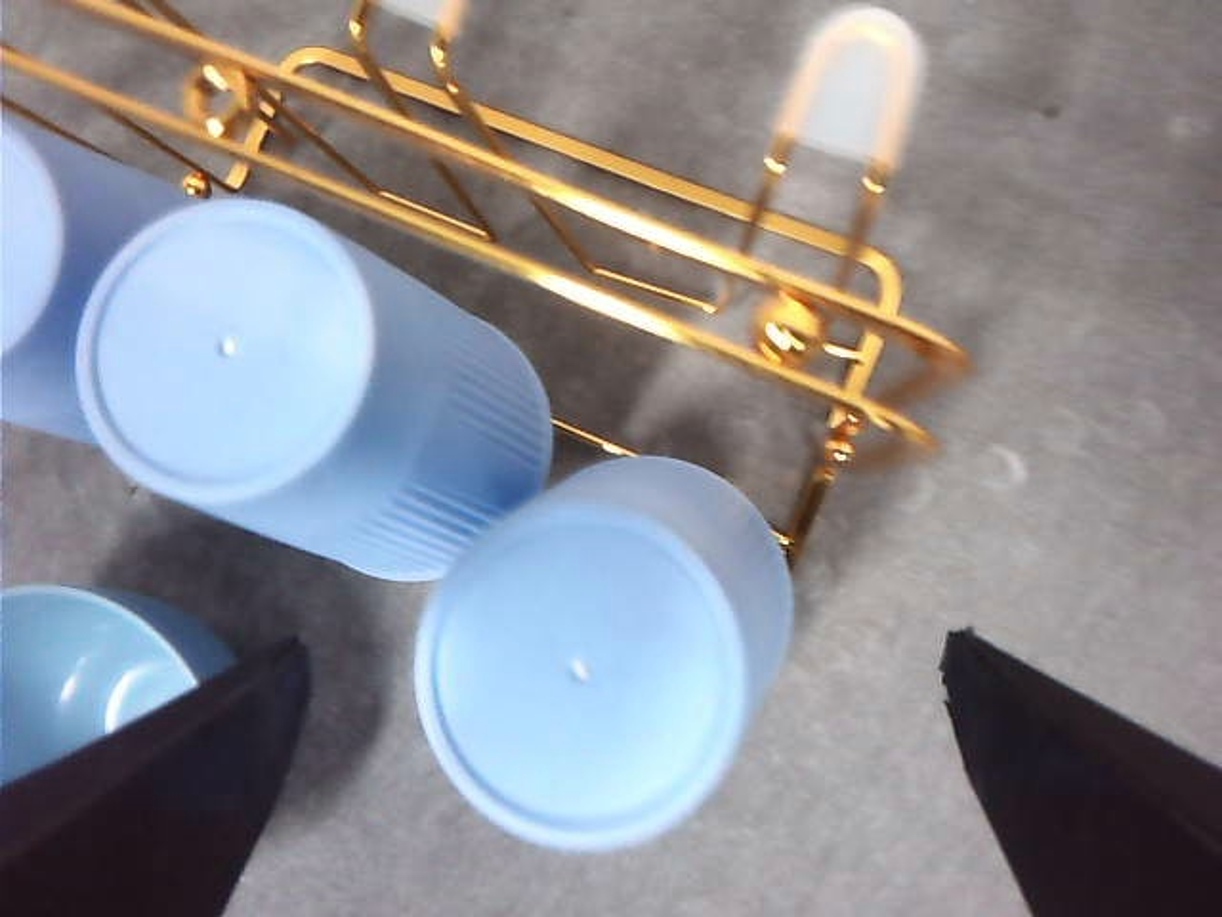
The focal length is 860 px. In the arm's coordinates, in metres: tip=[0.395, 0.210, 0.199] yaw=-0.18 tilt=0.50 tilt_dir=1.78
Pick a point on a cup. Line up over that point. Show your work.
Cup: at (600, 644)
Spot straight below the gripper: (654, 646)
Gap right in the picture: about -0.009 m
Gap up in the picture: about -0.001 m
Picture right, in the arm's axes = (cos(yaw), sin(yaw)) = (cos(-0.18), sin(-0.18)) = (0.984, -0.179)
Picture up, in the arm's axes = (-sin(yaw), cos(yaw)) = (0.179, 0.984)
Move = gap right * picture right + gap up * picture up = -0.009 * (0.984, -0.179) + (-0.001) * (0.179, 0.984) = (-0.009, 0.001) m
New position = tip + move = (0.395, 0.210) + (-0.009, 0.001) = (0.386, 0.211) m
Distance to move = sqrt((-0.009)^2 + 0.001^2) = 0.009 m
Already lined up (within 0.02 m)? 0.009 < 0.02, so yes
